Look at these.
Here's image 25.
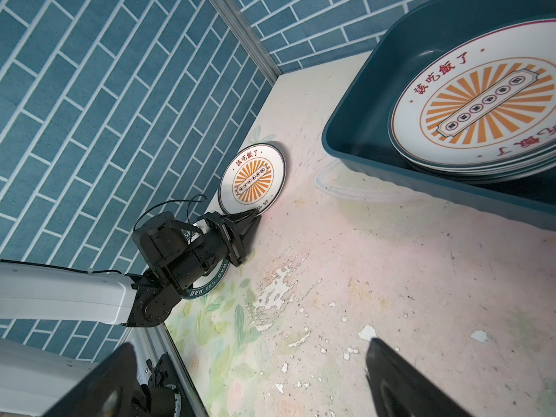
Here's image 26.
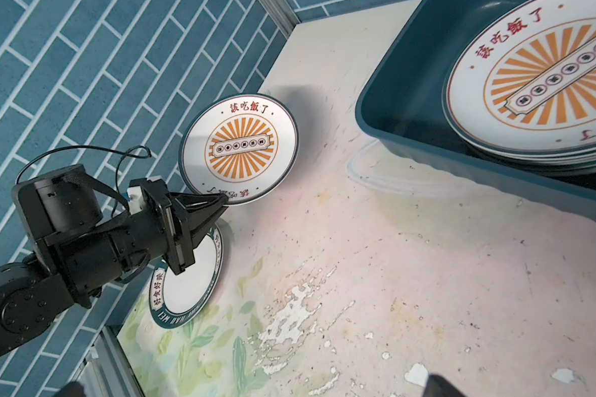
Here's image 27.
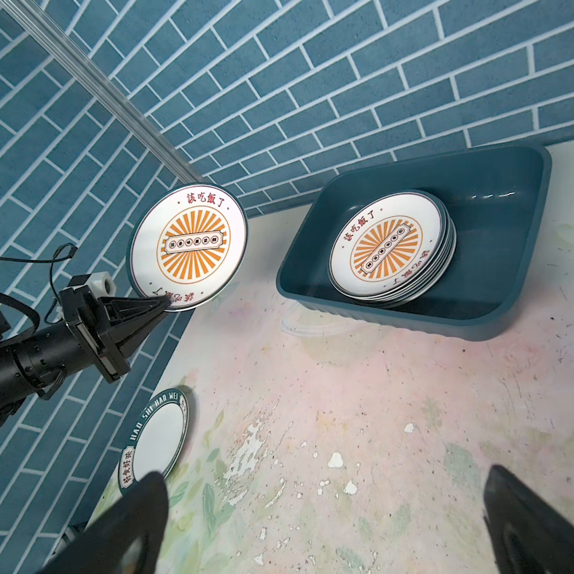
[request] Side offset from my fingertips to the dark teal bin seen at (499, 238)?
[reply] Right 9.5 in
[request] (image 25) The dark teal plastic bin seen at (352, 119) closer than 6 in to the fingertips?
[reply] Nope
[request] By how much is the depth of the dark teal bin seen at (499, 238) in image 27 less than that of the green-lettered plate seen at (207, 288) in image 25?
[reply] 3.0 in
